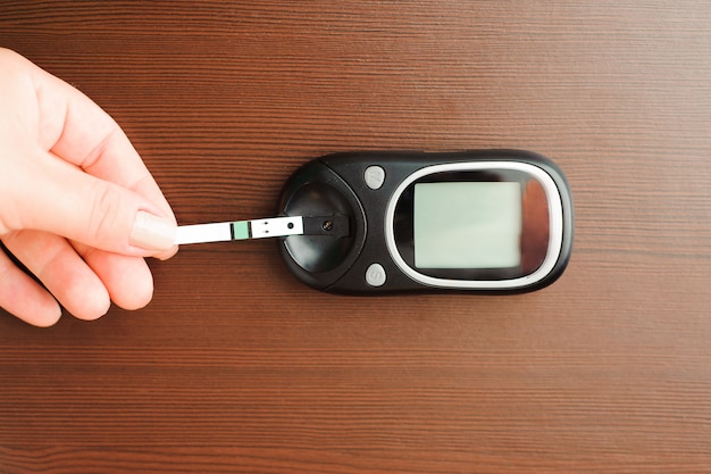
the glucometer display screen at column 473, row 225 span ... 5.2 centimeters.
max dimension of the blood glucose meter at column 428, row 221 ... 9.5 centimeters.
bigger of the black plastic casing at column 369, row 218 and the white bezel around screen at column 483, row 284 ... The black plastic casing.
object width the black plastic casing at column 369, row 218 ... 4.7 centimeters.
the white bezel around screen at column 483, row 284 physical width ... 4.1 centimeters.
the blood glucose meter at column 428, row 221 width ... 4.6 centimeters.
